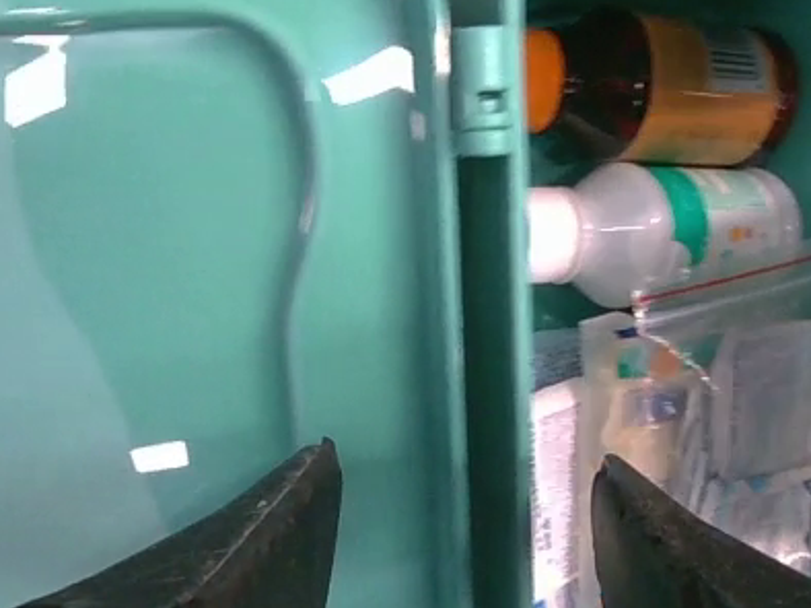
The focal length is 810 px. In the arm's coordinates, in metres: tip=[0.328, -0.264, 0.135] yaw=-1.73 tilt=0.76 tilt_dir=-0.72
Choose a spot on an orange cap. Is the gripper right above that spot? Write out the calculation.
Orange cap: pixel (548, 71)
Going straight down, the gripper lands at: (461, 469)
Error right in the image: about 0.062 m
Error up in the image: about 0.080 m
Image right, in the arm's axes = (cos(yaw), sin(yaw)) = (cos(-1.73), sin(-1.73)) = (-0.159, -0.987)
Image up, in the arm's axes = (-sin(yaw), cos(yaw)) = (0.987, -0.159)
Move = error right * image right + error up * image up = 0.062 * (-0.159, -0.987) + 0.080 * (0.987, -0.159) = (0.069, -0.074) m
Target = tip + move = (0.328, -0.264) + (0.069, -0.074) = (0.397, -0.338) m
Length of the move = sqrt(0.069^2 + (-0.074)^2) = 0.101 m
Lined up (within 0.02 m)? 0.101 >= 0.02, so no
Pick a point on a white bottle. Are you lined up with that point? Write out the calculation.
White bottle: pixel (635, 227)
Going straight down, the gripper lands at: (461, 469)
Error right in the image: about 0.086 m
Error up in the image: about 0.037 m
Image right, in the arm's axes = (cos(yaw), sin(yaw)) = (cos(-1.73), sin(-1.73)) = (-0.159, -0.987)
Image up, in the arm's axes = (-sin(yaw), cos(yaw)) = (0.987, -0.159)
Move = error right * image right + error up * image up = 0.086 * (-0.159, -0.987) + 0.037 * (0.987, -0.159) = (0.023, -0.091) m
Target = tip + move = (0.328, -0.264) + (0.023, -0.091) = (0.351, -0.355) m
Length of the move = sqrt(0.023^2 + (-0.091)^2) = 0.094 m
Lined up (within 0.02 m)? 0.094 >= 0.02, so no
